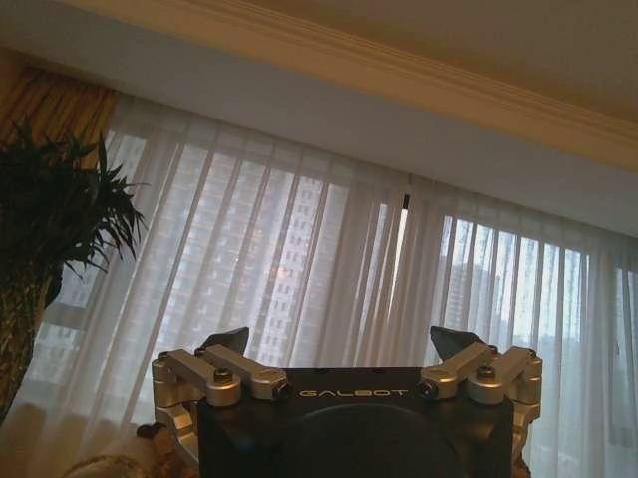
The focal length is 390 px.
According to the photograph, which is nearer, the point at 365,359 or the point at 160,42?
the point at 160,42

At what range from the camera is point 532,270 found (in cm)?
266.8

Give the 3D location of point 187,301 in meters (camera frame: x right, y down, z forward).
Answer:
(-0.756, 0.336, 2.251)

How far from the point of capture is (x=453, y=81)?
69.69 inches

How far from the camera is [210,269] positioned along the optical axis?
2314 millimetres

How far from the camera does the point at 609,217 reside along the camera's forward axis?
7.712 feet

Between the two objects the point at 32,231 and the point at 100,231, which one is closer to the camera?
the point at 32,231

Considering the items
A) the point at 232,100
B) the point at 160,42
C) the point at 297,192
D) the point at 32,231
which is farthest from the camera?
the point at 297,192

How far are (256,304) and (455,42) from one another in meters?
1.675

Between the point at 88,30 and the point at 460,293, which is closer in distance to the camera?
the point at 88,30

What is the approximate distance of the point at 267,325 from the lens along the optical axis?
2.298 meters

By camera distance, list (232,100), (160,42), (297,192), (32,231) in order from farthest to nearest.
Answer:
(297,192)
(232,100)
(160,42)
(32,231)

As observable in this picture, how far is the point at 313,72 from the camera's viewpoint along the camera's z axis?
1.710 metres

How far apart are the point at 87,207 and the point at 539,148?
199.3 centimetres

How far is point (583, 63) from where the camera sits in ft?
5.215

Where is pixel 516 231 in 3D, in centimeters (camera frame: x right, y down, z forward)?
(137.9, -8.0, 271.9)

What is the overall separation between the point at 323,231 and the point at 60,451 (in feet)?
6.055

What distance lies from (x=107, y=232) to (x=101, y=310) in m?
0.523

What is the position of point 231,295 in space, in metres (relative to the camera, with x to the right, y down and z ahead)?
(-0.514, 0.307, 2.300)

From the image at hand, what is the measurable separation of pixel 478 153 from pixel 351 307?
3.721ft

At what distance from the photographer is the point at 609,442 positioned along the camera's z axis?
2.470 meters

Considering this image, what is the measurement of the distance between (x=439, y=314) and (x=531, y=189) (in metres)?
0.932

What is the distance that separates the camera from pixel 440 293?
8.356ft
